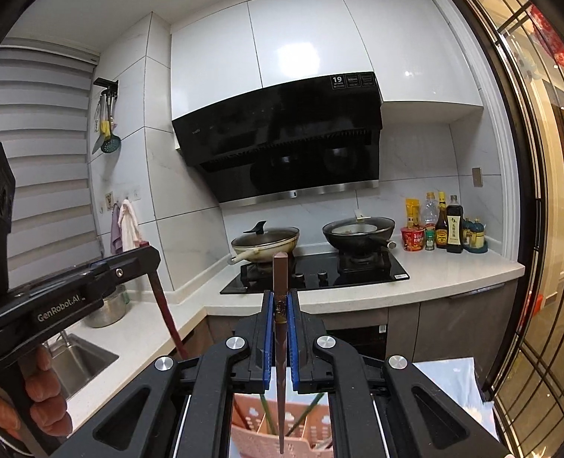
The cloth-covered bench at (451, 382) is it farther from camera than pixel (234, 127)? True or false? False.
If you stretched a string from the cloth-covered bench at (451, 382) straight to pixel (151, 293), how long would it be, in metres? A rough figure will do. About 1.11 metres.
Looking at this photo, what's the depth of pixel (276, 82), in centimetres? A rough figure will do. About 80 centimetres.
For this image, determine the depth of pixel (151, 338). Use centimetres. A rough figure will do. About 60 centimetres.
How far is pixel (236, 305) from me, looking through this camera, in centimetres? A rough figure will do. About 80 centimetres.
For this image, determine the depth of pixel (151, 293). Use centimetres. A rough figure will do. About 88 centimetres.
